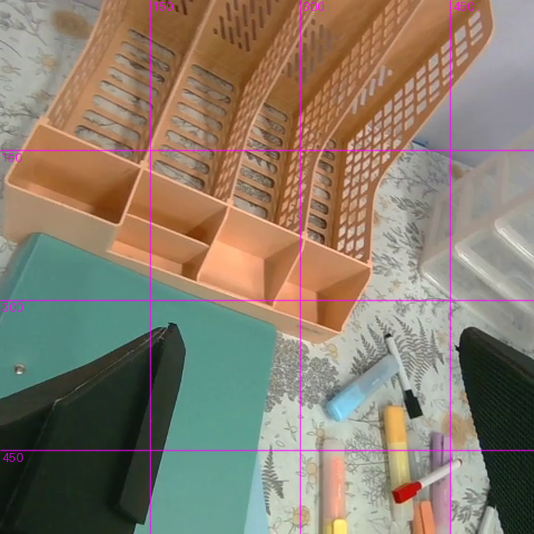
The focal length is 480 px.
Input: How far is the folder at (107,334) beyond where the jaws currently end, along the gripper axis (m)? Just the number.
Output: 0.135
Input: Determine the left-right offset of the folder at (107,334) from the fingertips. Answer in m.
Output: left: 0.181
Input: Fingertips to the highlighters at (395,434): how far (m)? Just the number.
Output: 0.416
